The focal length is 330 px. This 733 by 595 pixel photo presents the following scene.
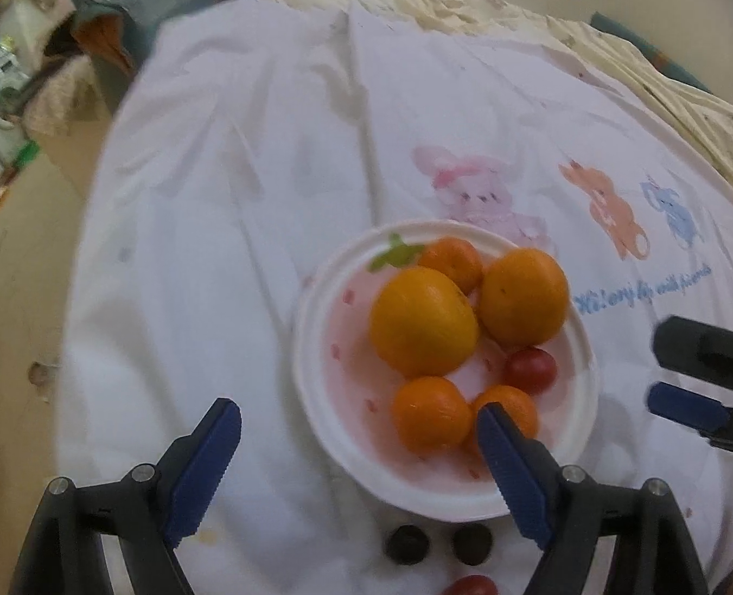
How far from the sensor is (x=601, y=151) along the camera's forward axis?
13.55 inches

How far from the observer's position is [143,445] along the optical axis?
138 millimetres

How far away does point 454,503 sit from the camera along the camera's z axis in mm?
140

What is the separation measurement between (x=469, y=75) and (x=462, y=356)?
43.8 cm

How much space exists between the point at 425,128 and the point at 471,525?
0.353 m

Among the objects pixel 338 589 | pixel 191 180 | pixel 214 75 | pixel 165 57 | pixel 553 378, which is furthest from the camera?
pixel 214 75

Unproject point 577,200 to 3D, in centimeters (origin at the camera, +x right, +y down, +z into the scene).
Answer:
(21.2, -10.0, 27.9)

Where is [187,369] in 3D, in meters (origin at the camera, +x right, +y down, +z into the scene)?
(-0.098, 0.039, 0.161)

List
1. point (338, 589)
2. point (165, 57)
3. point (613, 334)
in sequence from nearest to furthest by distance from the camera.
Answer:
point (338, 589) < point (613, 334) < point (165, 57)

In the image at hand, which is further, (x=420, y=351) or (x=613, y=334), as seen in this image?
(x=613, y=334)

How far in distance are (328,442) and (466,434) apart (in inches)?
2.82

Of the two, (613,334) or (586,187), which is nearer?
(613,334)

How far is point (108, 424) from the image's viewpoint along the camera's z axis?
137 mm

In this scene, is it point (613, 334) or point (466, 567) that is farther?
point (613, 334)

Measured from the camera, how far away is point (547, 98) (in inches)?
15.48

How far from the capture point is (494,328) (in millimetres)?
200

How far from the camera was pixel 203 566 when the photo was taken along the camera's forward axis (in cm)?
11.3

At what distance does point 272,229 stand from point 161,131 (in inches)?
7.02

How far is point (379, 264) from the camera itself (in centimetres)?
22.3

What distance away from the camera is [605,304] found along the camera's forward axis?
22.5cm

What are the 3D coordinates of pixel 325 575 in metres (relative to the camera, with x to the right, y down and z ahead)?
(-0.020, 0.143, 0.128)

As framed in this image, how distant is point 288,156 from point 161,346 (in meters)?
0.192

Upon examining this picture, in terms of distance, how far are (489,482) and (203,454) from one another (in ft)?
0.492
